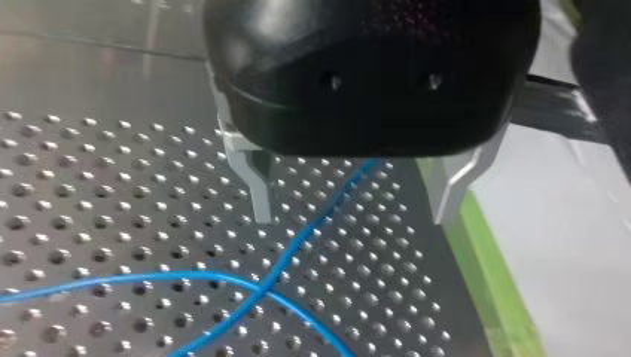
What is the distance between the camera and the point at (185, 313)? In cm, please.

24.7 centimetres

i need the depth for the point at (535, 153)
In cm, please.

47.0 centimetres

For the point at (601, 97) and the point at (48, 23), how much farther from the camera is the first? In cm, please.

26.1 centimetres

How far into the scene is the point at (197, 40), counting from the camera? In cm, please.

35.6 centimetres

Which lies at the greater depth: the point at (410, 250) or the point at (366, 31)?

the point at (410, 250)

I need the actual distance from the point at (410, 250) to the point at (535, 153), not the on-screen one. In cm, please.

22.3 centimetres

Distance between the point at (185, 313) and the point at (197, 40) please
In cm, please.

21.6 centimetres

